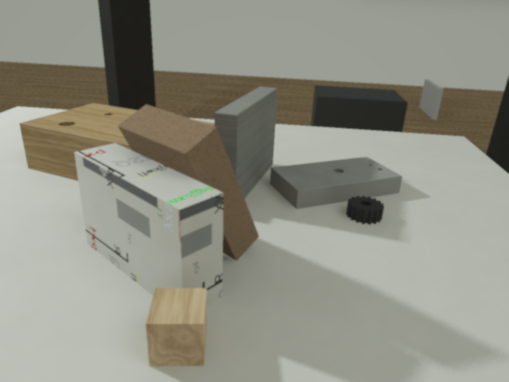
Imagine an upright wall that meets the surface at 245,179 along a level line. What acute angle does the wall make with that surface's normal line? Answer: 90°
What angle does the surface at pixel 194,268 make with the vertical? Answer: 0°
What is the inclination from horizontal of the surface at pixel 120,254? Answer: 90°
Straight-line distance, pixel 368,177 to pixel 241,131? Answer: 0.143m
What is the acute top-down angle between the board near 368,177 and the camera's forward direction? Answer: 67°
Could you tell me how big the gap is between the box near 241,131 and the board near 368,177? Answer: 0.012m
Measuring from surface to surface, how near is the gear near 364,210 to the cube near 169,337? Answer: 0.181m
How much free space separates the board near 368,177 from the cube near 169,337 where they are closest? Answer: 0.172m
